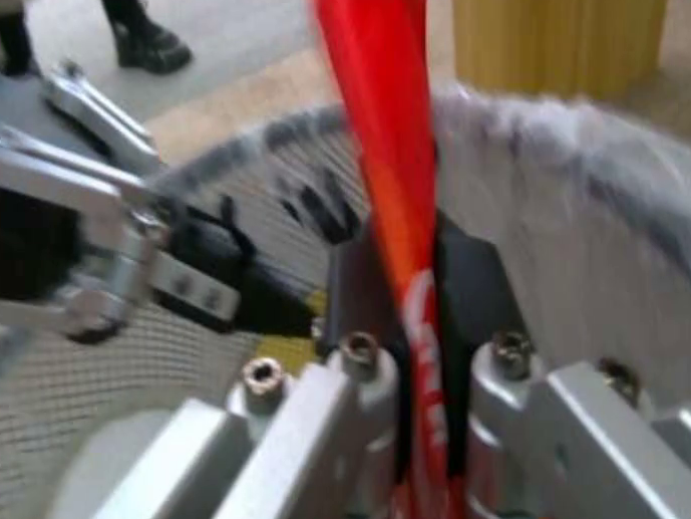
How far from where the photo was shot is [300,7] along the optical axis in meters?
1.356

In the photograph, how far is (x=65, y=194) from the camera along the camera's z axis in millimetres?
142

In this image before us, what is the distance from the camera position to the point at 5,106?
0.145 m

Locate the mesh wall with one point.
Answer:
(31, 398)

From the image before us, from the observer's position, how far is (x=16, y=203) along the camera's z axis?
5.42 inches

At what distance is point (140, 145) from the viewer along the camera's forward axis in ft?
0.614

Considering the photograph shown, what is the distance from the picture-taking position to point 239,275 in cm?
17.5

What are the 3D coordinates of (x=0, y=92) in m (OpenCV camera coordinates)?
(-0.103, -0.037, 0.146)

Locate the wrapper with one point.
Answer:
(382, 76)

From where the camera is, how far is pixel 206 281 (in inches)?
6.69

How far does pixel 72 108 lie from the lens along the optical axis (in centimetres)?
17.1
